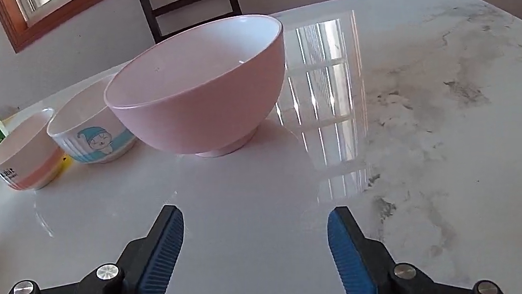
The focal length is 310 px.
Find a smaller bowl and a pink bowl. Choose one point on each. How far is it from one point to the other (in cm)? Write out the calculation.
Smaller bowl: at (87, 129), depth ≈ 24.5 cm
Pink bowl: at (199, 93), depth ≈ 17.2 cm
Difference across the image ≈ 12.1 cm
Depth difference = 24.5 − 17.2 = 7.3 cm
Straight-line distance = √(difference across the image² + depth difference²) = √(12.1² + 7.3²) = 14.1 cm
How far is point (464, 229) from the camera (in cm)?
13.4
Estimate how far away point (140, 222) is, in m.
0.214
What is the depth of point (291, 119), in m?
0.263
